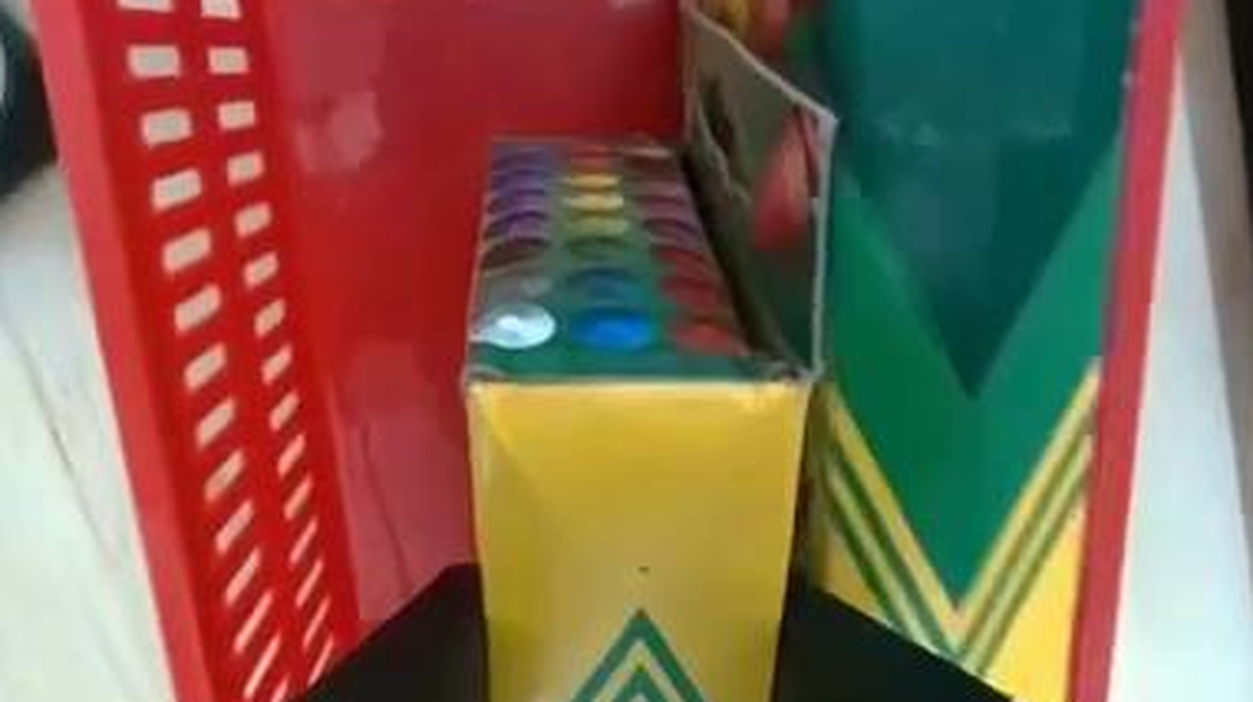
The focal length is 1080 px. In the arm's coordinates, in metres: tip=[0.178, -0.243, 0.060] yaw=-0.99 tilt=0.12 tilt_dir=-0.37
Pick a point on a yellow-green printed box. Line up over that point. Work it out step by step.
Yellow-green printed box: at (624, 525)
Where the gripper would land: (620, 608)
Gap right in the picture ≈ -0.004 m
Gap up in the picture ≈ 0.018 m
Picture right, in the arm's axes = (cos(yaw), sin(yaw)) = (cos(-0.99), sin(-0.99)) = (0.549, -0.836)
Picture up, in the arm's axes = (-sin(yaw), cos(yaw)) = (0.836, 0.549)
Move = gap right * picture right + gap up * picture up = -0.004 * (0.549, -0.836) + 0.018 * (0.836, 0.549) = (0.013, 0.013) m
Goal = tip + move = (0.178, -0.243) + (0.013, 0.013) = (0.191, -0.230) m
Length of the move = sqrt(0.013^2 + 0.013^2) = 0.018 m
Lined up to begin with (within 0.02 m)? 0.018 < 0.02, so yes
